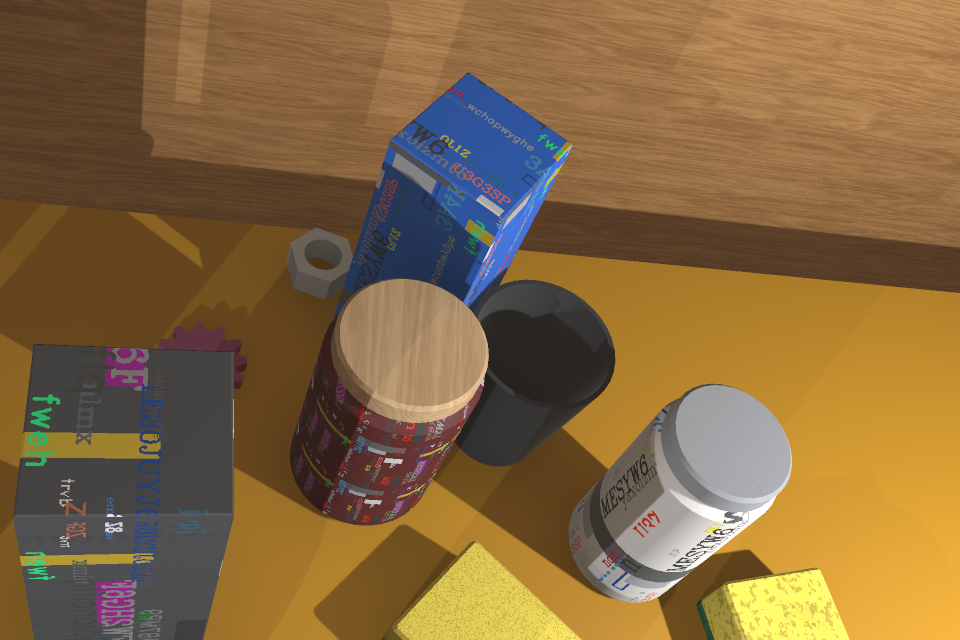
measured distance the nut near column 323, row 250 to the surface at column 713, row 475 (cm)	31
measured distance the surface at column 601, row 466 to the jar near column 680, row 492 (cm)	15
measured distance the cup near column 538, row 365 to the surface at column 674, row 257 (cm)	46
